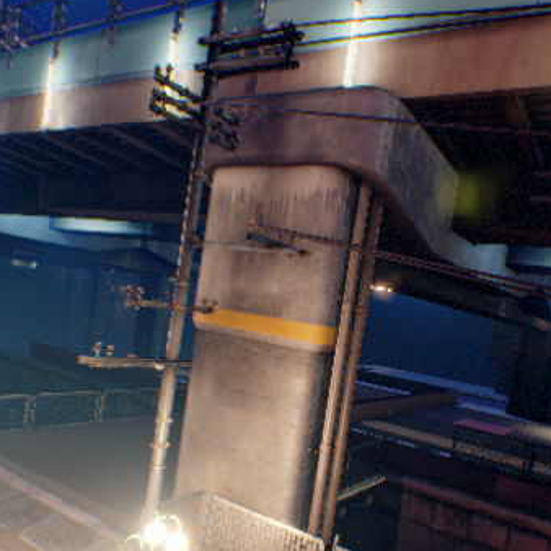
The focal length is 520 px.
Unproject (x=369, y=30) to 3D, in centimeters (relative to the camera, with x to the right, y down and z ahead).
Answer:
(182, -450, 1027)

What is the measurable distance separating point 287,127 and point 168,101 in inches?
96.8

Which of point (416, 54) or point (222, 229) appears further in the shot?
point (222, 229)

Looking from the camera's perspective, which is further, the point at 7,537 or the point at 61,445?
the point at 61,445

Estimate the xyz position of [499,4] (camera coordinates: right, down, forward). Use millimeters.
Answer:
(3698, -4369, 8780)

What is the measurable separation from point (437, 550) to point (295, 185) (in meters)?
13.2

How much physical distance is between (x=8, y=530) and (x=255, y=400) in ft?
19.0

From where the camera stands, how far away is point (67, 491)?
41.3ft

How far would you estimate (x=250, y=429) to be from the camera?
984 centimetres

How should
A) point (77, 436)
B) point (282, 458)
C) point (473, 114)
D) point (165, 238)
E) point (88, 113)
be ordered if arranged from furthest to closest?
point (165, 238)
point (77, 436)
point (88, 113)
point (473, 114)
point (282, 458)

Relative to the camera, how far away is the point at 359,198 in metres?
9.64

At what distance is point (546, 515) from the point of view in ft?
46.4

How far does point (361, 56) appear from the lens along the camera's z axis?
1035 centimetres

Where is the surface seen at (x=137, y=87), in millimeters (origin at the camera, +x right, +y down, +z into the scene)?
(-3340, -4603, 14360)

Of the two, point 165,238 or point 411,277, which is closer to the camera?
point 411,277

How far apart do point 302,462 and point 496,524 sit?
9.50 meters

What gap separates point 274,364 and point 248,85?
20.3 ft

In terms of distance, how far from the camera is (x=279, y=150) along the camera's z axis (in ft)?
33.3

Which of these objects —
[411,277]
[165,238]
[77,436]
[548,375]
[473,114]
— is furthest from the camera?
[548,375]

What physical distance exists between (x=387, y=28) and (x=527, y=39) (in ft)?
8.59

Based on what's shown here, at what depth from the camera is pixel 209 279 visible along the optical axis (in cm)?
1093

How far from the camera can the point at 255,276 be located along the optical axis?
10204mm

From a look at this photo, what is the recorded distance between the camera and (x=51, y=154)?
1963cm
